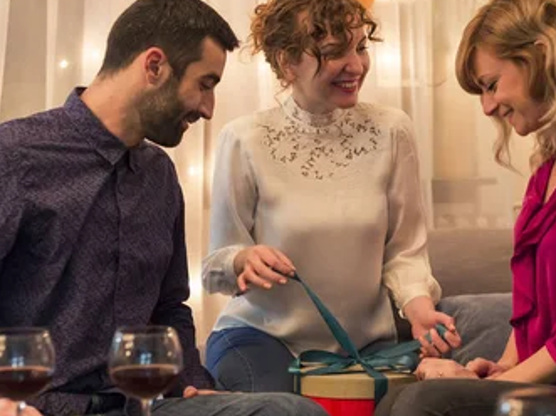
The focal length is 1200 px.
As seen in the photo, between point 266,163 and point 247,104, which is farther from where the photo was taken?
point 247,104

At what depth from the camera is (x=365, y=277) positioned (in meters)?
2.89

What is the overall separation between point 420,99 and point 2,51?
1.44 m

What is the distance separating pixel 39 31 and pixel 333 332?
1.79 metres

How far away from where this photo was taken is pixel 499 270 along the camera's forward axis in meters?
3.28

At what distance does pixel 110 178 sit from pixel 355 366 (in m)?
0.69

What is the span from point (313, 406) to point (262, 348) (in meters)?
0.77

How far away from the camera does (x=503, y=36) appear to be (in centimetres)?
230

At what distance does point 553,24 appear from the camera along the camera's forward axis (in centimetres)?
228

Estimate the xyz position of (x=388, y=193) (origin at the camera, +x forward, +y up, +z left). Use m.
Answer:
(2.98, 0.04, -0.28)

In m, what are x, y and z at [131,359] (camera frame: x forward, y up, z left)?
(1.48, -0.19, 0.18)

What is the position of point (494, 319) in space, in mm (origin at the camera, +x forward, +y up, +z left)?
(2897, -271, -525)

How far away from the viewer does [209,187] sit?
4.07 m

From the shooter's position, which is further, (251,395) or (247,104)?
(247,104)

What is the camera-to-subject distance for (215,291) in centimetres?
287

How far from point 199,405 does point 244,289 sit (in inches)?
26.4

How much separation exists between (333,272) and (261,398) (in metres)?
0.88

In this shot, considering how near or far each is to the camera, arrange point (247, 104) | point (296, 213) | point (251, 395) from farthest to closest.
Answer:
1. point (247, 104)
2. point (296, 213)
3. point (251, 395)

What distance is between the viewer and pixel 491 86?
2.36 m

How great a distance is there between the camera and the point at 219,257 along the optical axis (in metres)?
2.84

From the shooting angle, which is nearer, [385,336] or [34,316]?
[34,316]

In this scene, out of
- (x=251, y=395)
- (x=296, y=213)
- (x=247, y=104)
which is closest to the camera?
(x=251, y=395)

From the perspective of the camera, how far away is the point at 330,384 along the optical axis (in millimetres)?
2455
